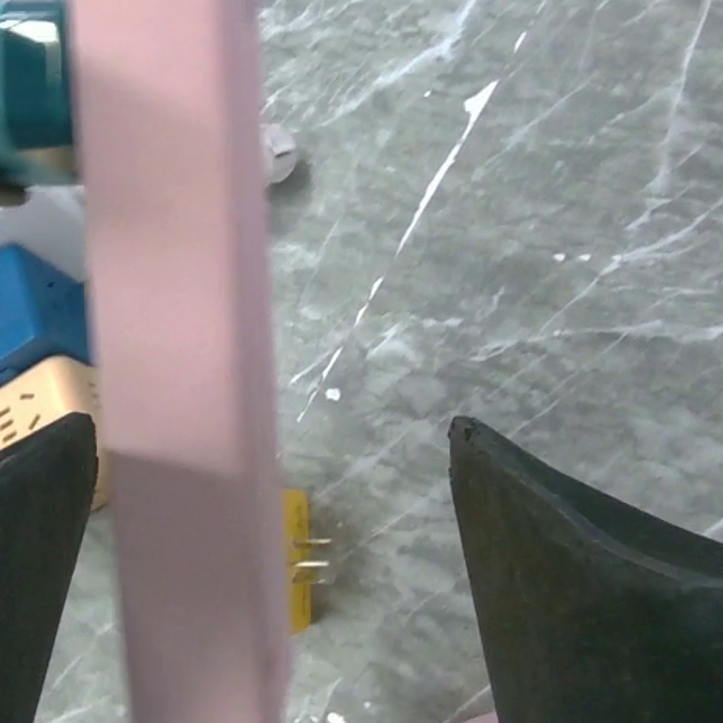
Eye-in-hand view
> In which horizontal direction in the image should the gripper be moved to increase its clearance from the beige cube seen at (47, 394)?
Right.
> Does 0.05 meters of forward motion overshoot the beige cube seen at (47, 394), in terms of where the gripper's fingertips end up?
Nope.
